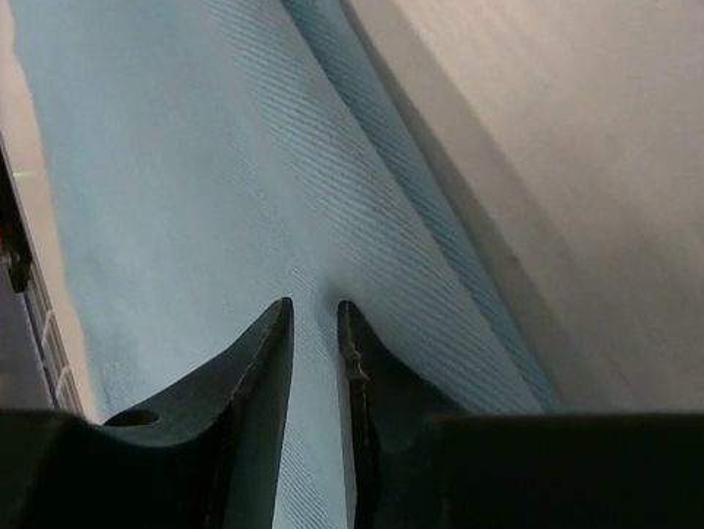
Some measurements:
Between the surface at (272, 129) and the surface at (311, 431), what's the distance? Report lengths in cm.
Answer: Around 8.7 cm.
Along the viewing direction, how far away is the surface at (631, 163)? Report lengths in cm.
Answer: It's roughly 8.9 cm from the lens.
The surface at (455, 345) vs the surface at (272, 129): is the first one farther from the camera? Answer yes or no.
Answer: no
